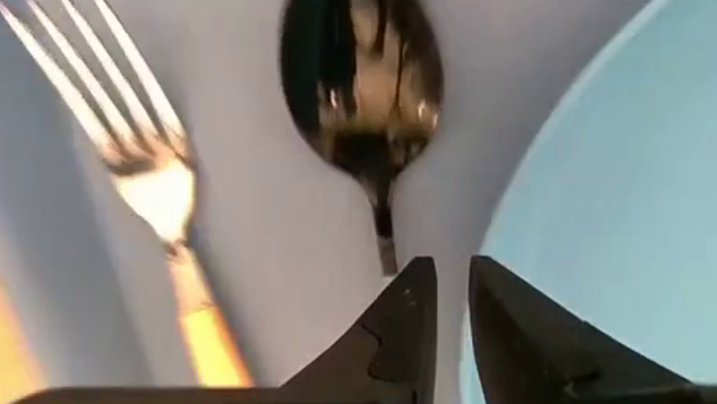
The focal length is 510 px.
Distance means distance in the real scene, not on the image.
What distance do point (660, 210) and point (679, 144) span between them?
0.070 feet

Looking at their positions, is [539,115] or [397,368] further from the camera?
[539,115]

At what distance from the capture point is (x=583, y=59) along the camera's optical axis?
139 millimetres

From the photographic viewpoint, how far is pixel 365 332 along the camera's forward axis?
71mm

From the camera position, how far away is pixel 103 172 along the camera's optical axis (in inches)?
6.08

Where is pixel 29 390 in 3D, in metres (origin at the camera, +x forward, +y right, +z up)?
(0.183, -0.111, -0.064)

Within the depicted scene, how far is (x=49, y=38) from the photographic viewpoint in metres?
0.142

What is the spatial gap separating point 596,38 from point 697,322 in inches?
4.10

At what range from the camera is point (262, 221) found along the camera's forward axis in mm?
159

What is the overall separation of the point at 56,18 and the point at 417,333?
13.0 cm

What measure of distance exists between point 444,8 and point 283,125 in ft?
0.181

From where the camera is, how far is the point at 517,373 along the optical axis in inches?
2.85

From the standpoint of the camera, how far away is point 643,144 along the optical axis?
0.142m

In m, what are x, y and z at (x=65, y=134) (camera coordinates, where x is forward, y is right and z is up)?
(0.151, -0.082, 0.019)

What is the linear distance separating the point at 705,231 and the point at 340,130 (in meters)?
0.120

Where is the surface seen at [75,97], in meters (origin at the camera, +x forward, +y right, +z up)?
(0.147, -0.077, 0.029)

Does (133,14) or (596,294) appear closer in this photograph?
(133,14)

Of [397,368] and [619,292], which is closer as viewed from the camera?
[397,368]

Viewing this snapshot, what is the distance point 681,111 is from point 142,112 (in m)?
0.153

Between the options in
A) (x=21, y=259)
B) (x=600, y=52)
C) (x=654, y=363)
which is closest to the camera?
(x=654, y=363)

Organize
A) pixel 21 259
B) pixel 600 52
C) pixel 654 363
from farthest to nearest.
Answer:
1. pixel 21 259
2. pixel 600 52
3. pixel 654 363

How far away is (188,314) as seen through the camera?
6.57 inches

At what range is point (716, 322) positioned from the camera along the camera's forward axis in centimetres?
16.4
